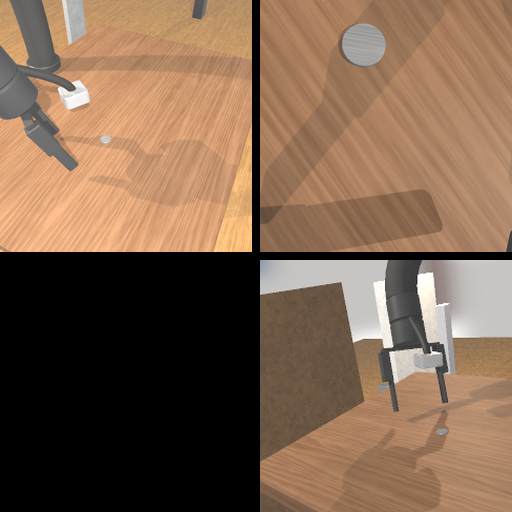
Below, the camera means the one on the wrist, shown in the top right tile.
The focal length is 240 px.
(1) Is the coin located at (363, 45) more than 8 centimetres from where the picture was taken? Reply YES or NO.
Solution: YES
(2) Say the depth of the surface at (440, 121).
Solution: 11.7 centimetres
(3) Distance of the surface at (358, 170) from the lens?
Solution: 10.9 centimetres
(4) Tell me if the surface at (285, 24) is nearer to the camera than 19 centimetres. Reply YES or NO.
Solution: YES
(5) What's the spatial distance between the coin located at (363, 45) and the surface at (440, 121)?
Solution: 5.2 centimetres
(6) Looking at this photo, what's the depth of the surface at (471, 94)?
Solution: 12.1 centimetres
